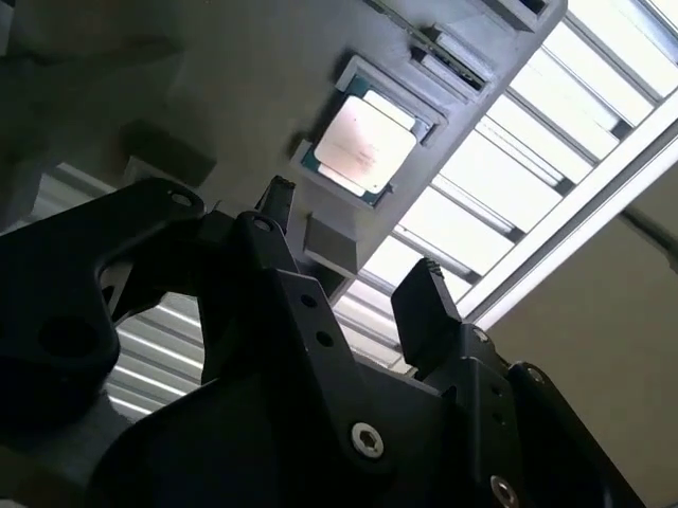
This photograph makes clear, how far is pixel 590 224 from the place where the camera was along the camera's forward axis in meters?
0.26

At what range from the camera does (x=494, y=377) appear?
98 millimetres

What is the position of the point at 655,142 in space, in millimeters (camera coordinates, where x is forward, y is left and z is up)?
(232, -178, 62)

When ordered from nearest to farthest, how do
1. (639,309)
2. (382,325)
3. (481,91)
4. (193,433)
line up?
(193,433) < (481,91) < (382,325) < (639,309)

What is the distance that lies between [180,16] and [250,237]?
152mm

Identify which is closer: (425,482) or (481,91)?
(425,482)

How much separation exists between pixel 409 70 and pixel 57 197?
0.711 feet

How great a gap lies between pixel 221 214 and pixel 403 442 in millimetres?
74

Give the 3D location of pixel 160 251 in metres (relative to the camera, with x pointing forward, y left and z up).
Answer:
(0.096, 0.041, 0.000)

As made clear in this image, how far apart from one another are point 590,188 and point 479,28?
4.69 inches

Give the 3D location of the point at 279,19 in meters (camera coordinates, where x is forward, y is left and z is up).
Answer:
(0.196, 0.028, 0.110)

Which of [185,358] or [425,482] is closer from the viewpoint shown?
[425,482]

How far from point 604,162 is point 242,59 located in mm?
208

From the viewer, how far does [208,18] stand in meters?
0.20

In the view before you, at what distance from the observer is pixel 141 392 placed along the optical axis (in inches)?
13.53

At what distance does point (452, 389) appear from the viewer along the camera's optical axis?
3.78 inches

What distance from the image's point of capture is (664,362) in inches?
38.42

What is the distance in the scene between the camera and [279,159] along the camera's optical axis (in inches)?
9.11

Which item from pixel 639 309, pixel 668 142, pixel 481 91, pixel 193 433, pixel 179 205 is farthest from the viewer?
pixel 639 309

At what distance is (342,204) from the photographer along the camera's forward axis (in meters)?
0.24

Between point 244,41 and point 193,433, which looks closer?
point 193,433

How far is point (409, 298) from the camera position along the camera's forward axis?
146 mm

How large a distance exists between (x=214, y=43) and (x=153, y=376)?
0.26m
